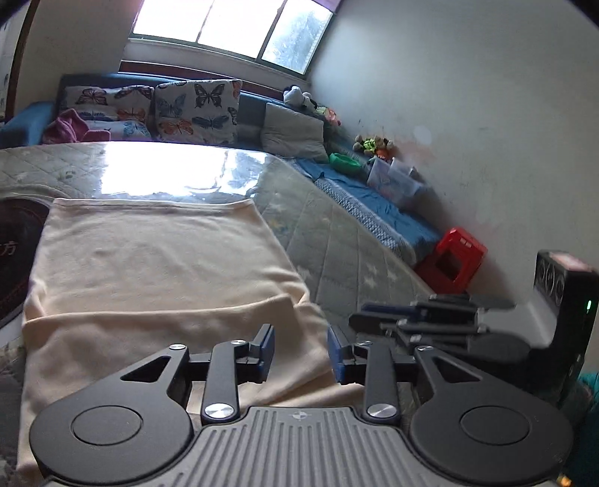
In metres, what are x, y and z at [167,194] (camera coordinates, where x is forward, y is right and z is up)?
(0.355, -0.190, 0.099)

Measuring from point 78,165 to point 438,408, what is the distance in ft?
1.704

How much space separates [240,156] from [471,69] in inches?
83.78

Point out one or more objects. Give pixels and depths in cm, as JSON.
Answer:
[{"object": "cream shirt", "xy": [157, 277], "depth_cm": 22.9}]

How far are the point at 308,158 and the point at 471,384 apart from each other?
2.201 metres

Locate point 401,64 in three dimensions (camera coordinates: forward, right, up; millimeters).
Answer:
(1879, 905, 1784)

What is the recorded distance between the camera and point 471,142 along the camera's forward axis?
5.343ft

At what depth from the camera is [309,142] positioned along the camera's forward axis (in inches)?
84.36

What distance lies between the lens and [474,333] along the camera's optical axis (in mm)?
169

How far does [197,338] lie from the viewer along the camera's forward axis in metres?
0.183

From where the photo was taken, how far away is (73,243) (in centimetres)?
21.1

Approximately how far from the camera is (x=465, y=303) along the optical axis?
224mm

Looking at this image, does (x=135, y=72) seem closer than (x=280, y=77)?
Yes

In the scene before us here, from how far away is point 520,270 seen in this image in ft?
4.898

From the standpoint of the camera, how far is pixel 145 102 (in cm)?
129.2

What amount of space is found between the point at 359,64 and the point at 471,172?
5.139 ft

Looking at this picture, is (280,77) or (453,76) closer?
(453,76)

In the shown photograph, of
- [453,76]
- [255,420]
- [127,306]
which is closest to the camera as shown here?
[255,420]
